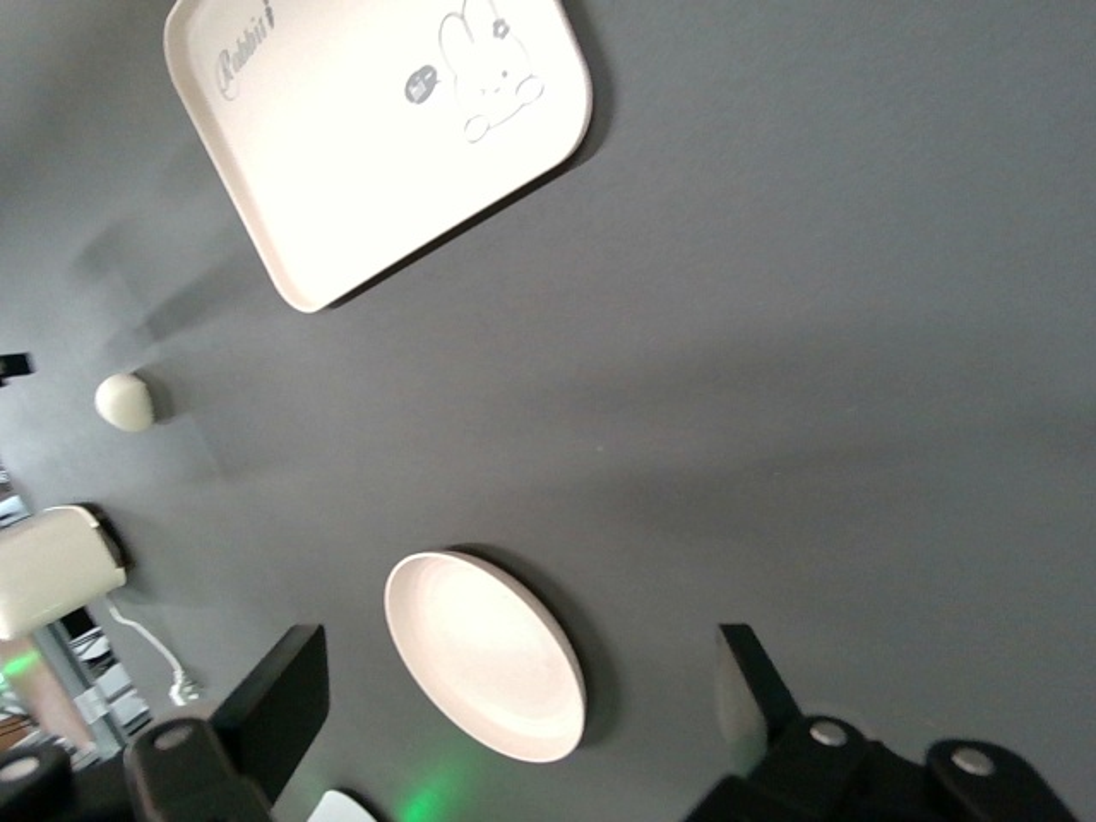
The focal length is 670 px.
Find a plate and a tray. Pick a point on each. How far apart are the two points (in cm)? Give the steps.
Plate: at (483, 655), depth ≈ 55.9 cm
Tray: at (386, 129), depth ≈ 40.3 cm
Difference in the image plane ≈ 38.1 cm
Depth difference = 55.9 - 40.3 = 15.6 cm
Straight-line distance = sqrt(difference in the image plane^2 + depth difference^2) = sqrt(38.1^2 + 15.6^2) = 41.2 cm
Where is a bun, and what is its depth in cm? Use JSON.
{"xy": [122, 399], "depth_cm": 71.7}
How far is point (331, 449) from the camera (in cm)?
57.4
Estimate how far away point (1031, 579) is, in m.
0.301
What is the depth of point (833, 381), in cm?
31.5
